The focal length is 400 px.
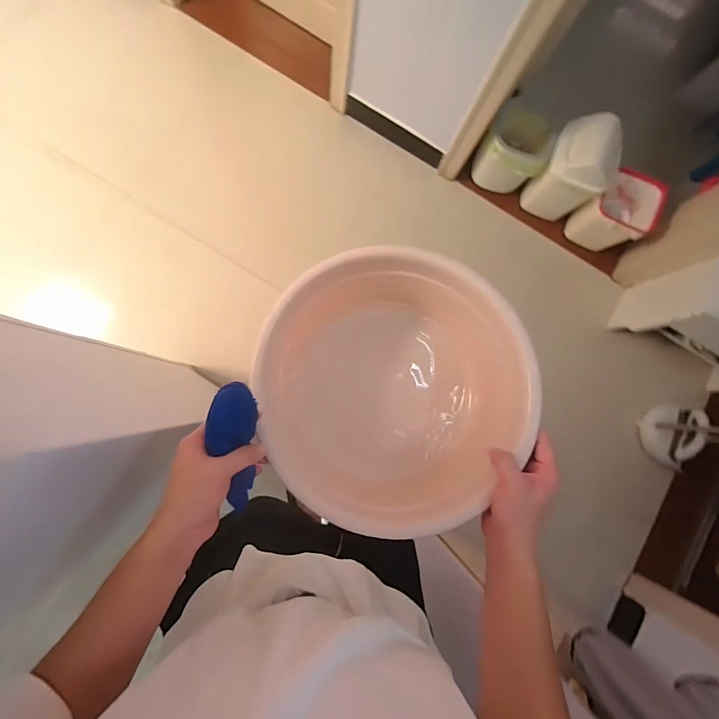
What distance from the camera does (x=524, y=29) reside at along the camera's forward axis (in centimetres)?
95.8

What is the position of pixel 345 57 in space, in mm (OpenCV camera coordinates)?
(-50, -1048, 1320)

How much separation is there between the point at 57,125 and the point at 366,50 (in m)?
1.457

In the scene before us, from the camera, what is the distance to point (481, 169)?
60.38 inches

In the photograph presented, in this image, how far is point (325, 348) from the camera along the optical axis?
0.620m

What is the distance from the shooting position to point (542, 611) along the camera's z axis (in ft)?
1.372

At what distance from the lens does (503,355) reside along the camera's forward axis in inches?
20.87

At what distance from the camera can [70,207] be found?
1724 mm

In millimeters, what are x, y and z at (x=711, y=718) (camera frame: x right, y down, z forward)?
(428, 435, 520)

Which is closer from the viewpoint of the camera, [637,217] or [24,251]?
[637,217]

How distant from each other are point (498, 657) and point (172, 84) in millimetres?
2381

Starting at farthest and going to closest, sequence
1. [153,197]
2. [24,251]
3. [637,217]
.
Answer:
[153,197], [24,251], [637,217]

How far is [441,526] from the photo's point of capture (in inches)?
17.72

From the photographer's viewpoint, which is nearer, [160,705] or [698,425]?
[160,705]

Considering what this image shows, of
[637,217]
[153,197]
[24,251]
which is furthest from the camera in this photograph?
[153,197]

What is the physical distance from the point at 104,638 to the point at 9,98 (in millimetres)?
2140

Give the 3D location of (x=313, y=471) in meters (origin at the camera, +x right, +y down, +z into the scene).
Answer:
(-0.068, 0.164, 0.592)

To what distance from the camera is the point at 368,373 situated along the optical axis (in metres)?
0.627

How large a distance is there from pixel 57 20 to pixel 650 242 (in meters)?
2.574

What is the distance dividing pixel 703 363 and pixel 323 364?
164.1 centimetres

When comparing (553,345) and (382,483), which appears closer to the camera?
(382,483)

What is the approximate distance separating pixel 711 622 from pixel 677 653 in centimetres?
16.7

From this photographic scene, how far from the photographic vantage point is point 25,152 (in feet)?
5.116
